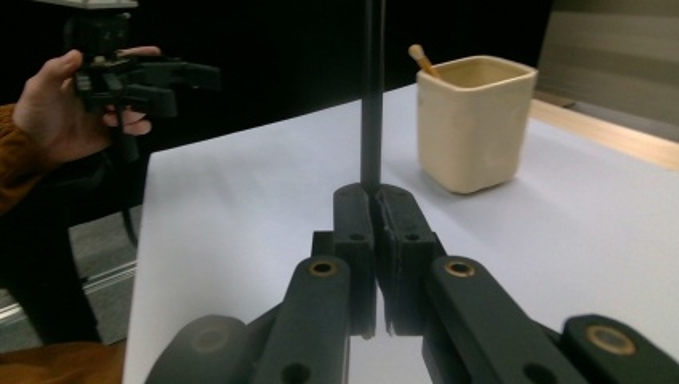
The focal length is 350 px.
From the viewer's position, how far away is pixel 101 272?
4.703ft

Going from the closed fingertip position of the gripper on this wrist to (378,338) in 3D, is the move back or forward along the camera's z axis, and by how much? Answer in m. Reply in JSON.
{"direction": "forward", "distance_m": 0.117}

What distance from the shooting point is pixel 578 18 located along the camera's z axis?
1.294 meters

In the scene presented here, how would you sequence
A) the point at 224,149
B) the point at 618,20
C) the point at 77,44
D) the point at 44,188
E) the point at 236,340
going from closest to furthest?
the point at 236,340
the point at 77,44
the point at 44,188
the point at 224,149
the point at 618,20

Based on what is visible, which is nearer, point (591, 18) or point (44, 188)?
point (44, 188)

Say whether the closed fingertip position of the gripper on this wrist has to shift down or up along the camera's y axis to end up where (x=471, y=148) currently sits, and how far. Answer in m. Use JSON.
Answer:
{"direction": "up", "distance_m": 0.048}

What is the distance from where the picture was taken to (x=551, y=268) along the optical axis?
10.11 inches

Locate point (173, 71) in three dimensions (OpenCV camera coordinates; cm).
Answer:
(-18.0, -13.3, 37.9)

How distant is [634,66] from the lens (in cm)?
119.3

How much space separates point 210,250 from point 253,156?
0.600 feet

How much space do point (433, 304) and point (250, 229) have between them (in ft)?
0.964

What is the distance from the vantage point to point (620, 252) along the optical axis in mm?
260

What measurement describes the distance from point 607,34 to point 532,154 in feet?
4.062

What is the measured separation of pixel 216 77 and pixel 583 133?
45.6 cm

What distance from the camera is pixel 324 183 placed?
1.299 feet

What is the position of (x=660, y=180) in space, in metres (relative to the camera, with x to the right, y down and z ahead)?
(0.301, -0.011, 0.322)

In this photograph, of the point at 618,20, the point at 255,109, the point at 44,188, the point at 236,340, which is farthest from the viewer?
the point at 618,20

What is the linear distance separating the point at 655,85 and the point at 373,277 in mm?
1560

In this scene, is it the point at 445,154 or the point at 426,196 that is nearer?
the point at 445,154

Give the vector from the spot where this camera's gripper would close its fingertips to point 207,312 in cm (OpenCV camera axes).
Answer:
(-10.9, 8.4, 15.3)

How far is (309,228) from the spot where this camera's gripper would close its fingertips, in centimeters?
22.5

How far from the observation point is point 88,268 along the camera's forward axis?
57.89 inches

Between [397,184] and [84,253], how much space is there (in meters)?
1.718

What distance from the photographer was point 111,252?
1.536 m

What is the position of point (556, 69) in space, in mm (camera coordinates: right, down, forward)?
(906, -510, 1430)

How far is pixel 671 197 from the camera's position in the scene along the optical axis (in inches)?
11.83
